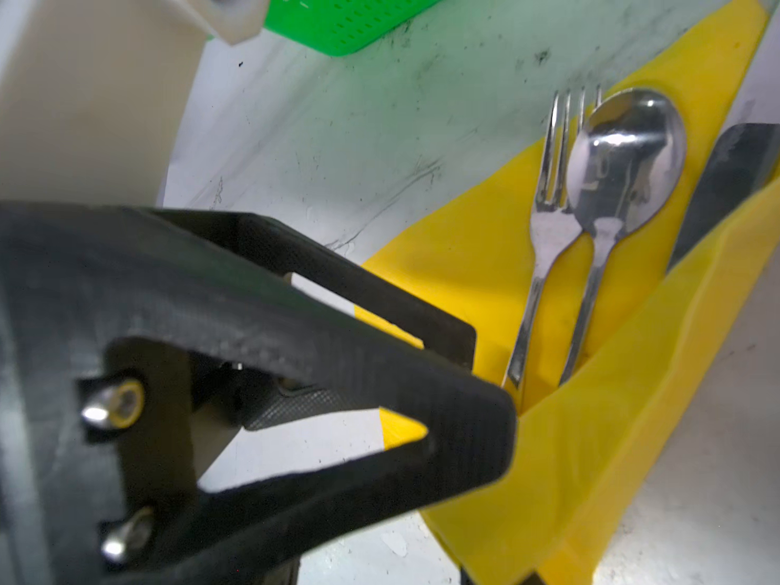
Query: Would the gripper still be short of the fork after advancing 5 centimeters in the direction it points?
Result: yes
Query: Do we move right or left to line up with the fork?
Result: right
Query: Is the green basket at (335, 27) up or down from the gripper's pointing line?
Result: up
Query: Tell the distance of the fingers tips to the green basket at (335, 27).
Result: roughly 23.4 centimeters
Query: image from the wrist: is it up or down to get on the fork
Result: up
